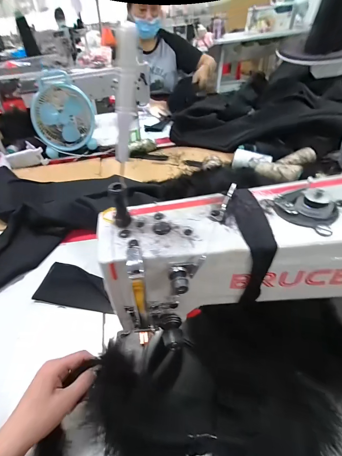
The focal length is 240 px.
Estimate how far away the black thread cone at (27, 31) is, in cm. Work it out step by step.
Edge pixels: (16, 10), (34, 56)
Real span ≈ 14.6 cm
Span in the image = √((34 − 16)² + (56 − 10)²) = 49 px
Distance from the camera = focal length × real span / span in the image = 240 × 14.6 / 49 = 71.5 cm
